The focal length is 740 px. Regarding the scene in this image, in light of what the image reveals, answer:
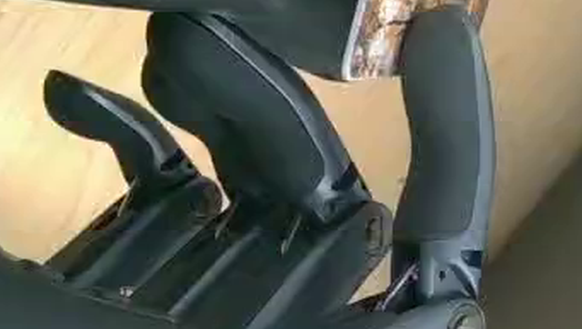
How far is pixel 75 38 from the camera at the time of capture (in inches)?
11.20

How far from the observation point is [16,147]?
298 millimetres

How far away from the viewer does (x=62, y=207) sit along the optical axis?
32.0 cm

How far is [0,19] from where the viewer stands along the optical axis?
27.1cm

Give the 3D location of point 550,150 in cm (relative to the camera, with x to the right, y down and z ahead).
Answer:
(16.9, -0.9, 46.2)

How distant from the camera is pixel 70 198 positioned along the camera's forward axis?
1.049 feet

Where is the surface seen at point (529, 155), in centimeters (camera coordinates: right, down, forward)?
(15.2, -0.6, 45.4)

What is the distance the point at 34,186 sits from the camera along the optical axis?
0.309 meters

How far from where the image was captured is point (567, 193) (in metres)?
0.449

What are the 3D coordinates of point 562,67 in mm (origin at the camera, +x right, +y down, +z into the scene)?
(163, -59, 426)

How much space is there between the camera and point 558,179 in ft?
1.521

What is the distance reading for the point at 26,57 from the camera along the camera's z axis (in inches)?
11.08
